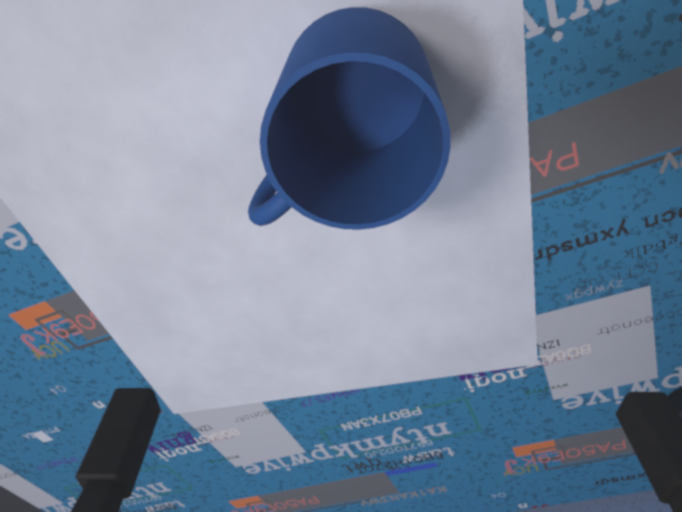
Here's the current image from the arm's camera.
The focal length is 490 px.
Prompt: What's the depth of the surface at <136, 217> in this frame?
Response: About 31.9 centimeters

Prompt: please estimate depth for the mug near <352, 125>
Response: About 27.1 centimeters

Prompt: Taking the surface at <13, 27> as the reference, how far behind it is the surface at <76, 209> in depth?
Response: About 6.8 centimeters

